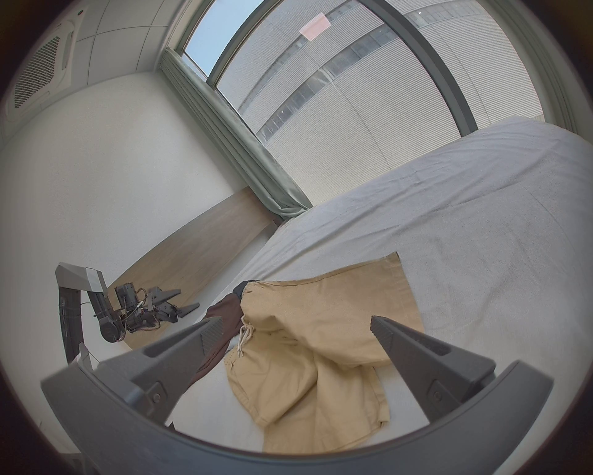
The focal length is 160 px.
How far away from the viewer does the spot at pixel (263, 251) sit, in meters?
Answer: ~1.098m.
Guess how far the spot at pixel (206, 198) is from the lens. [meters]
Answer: ~1.152m.
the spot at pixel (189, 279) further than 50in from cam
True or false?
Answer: False.
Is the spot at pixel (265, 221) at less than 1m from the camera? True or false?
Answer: False.
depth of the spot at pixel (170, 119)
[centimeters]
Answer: ~104.2cm.
